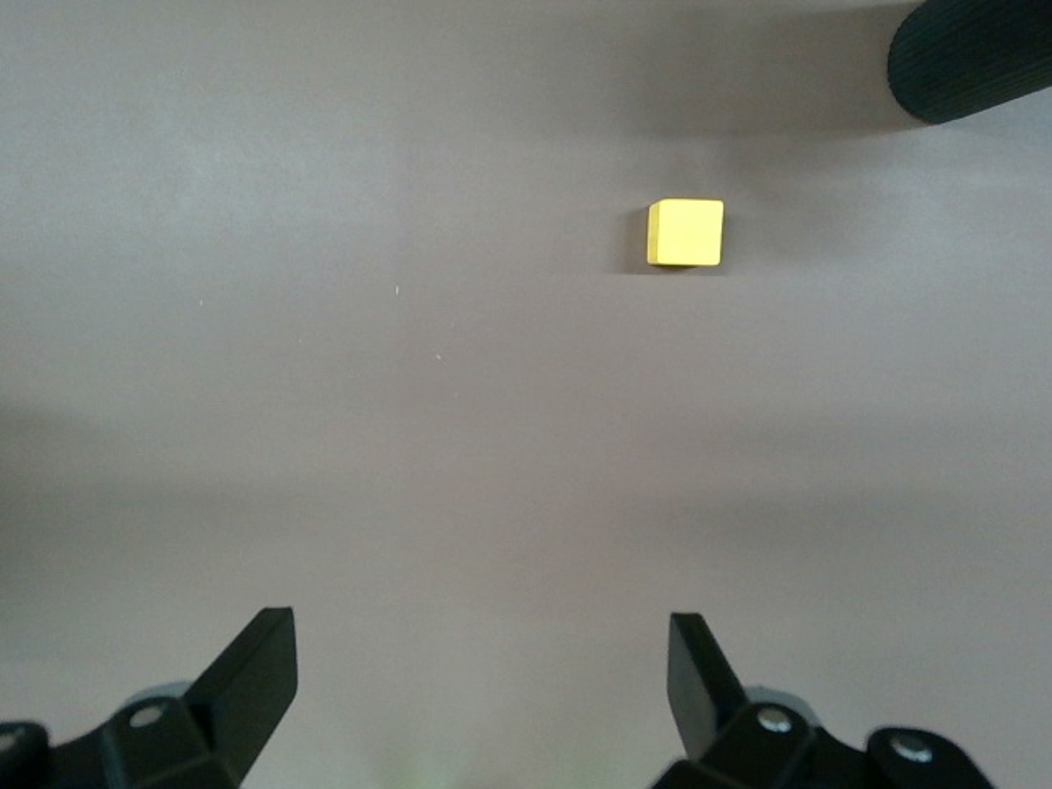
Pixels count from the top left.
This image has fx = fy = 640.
If this photo were flipped horizontally, left to right, would the dark ribbed cylinder near <965, 56> be on the right or left side of the block near <684, 229>?
left
Suppose the photo fades out column by column, beginning on the left. Is the dark ribbed cylinder near <965, 56> gone before the middle of the picture?
no
